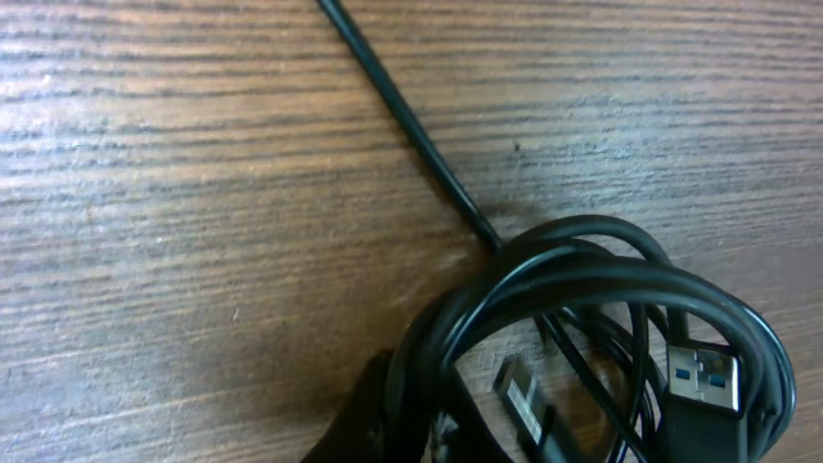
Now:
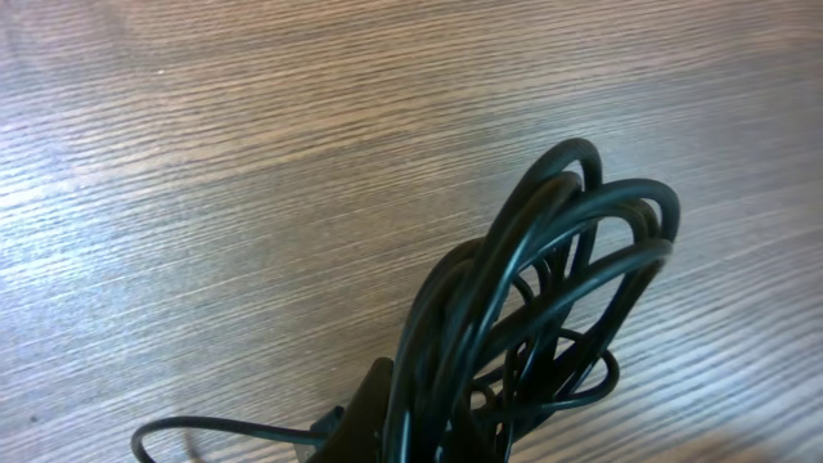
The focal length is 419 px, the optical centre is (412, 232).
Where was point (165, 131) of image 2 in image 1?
[74, 39]
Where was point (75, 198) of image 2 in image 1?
out of view
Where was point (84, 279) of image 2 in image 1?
out of view
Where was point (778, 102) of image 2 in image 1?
out of view
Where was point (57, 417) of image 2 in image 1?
out of view
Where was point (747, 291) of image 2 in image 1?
out of view
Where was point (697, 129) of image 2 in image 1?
out of view
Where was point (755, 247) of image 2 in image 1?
out of view
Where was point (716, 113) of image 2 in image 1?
out of view
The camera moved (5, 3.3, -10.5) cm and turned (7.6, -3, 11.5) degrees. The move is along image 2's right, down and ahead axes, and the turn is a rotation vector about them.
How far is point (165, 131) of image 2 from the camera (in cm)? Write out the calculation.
Same point in image 1: (74, 39)
Lens distortion: small
Without the rotation = (74, 39) rotated by (-7.6, 3, -11.5) degrees = (97, 171)
Shift in x = 97 - 165 = -68 px
Pixels from centre = 97 - 412 = -315 px
Depth = (focal length · move right - pixels from centre · move ahead) / shift = (419 · 5 - (-315) · (-10.5)) / (-68) = (2095 - 3307.5) / (-68) = -1212.5 / (-68) = 17.8 cm
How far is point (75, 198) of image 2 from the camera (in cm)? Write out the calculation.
Same point in image 1: out of view, so can't triangulate
Depth by eye ≈ 17.3 cm
